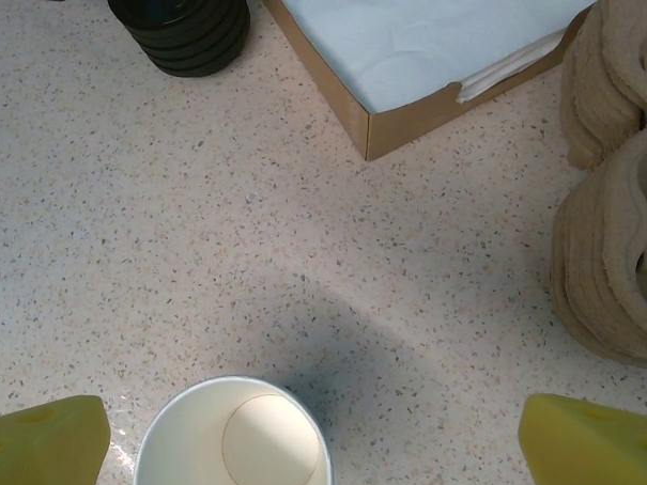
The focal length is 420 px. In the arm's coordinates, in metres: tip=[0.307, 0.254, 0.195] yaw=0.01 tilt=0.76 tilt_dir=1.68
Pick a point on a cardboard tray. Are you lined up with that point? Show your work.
Cardboard tray: pixel (376, 134)
Spot straight below the gripper: (339, 396)
Gap right in the picture ≈ 0.032 m
Gap up in the picture ≈ 0.163 m
Picture right, in the arm's axes = (cos(yaw), sin(yaw)) = (cos(0.01), sin(0.01)) = (1.000, 0.010)
Picture up, in the arm's axes = (-sin(yaw), cos(yaw)) = (-0.010, 1.000)
Move = gap right × picture right + gap up × picture up = 0.032 × (1.000, 0.010) + 0.163 × (-0.010, 1.000) = (0.030, 0.163) m
Goal = tip + move = (0.307, 0.254) + (0.030, 0.163) = (0.337, 0.417) m
Distance to move = √(0.030² + 0.163²) = 0.166 m
Lined up (within 0.02 m)? 0.166 ≥ 0.02, so no
